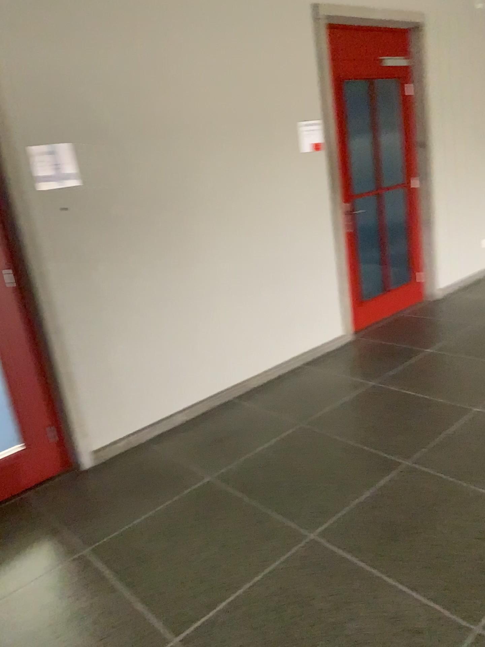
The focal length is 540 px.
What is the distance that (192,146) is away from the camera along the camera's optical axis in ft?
10.6

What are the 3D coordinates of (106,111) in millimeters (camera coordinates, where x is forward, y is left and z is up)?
(2857, 719, 1091)

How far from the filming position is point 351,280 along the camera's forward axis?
4297mm

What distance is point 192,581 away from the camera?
79.6 inches

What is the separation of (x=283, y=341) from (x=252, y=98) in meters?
1.68

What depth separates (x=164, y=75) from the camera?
3062 millimetres

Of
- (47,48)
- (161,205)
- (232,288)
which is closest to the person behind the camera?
(47,48)

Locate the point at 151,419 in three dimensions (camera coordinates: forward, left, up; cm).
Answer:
(326, 55, -63)

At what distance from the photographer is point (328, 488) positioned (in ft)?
8.05

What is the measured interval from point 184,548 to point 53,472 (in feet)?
3.47

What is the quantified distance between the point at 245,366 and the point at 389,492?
157 cm

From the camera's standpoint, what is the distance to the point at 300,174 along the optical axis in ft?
12.8

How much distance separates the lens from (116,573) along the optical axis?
2.11m

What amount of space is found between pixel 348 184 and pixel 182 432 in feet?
7.68

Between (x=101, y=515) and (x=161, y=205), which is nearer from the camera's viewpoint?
(x=101, y=515)

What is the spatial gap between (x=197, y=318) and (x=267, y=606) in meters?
1.89

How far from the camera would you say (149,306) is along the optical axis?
3.17m

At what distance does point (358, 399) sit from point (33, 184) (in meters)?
2.19

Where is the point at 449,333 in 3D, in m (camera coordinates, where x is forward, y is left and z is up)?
(4.20, -1.63, -0.13)

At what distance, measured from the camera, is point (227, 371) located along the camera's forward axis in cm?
363

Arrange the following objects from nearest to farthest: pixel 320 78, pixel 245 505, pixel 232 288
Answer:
pixel 245 505, pixel 232 288, pixel 320 78

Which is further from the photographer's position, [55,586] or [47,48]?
[47,48]

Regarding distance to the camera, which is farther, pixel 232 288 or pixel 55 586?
pixel 232 288
